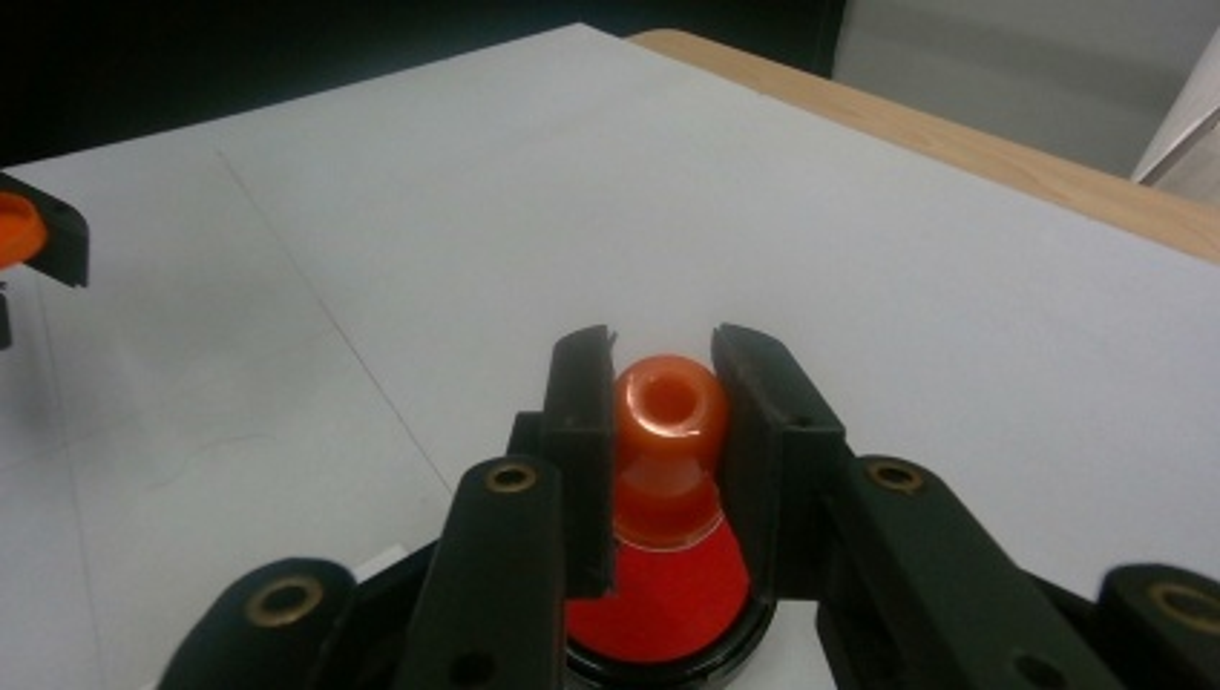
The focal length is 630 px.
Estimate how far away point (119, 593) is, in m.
0.17
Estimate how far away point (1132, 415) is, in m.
0.20
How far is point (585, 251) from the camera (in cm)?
27.8
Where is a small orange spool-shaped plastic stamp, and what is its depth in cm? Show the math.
Pixel: (671, 403)
Endpoints: (668, 548), (672, 358)
Apparent size = sqrt((672 - 668)^2 + (548 - 358)^2) = 190 px
Real size: about 2.9 cm
Distance from the camera = focal length * real size / apparent size = 630 * 2.9 / 190 = 9.6 cm
